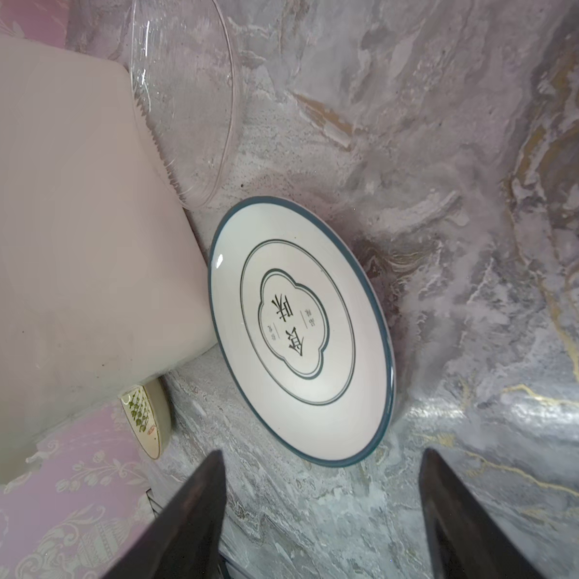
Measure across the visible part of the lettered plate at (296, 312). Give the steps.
True span ≈ 17.3 cm
Opposite edges: (241, 202), (362, 459)
Span in the image = √((362 - 241)² + (459 - 202)²) = 284 px
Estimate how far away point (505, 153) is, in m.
0.13
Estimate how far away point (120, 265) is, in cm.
25.4
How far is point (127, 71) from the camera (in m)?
0.32
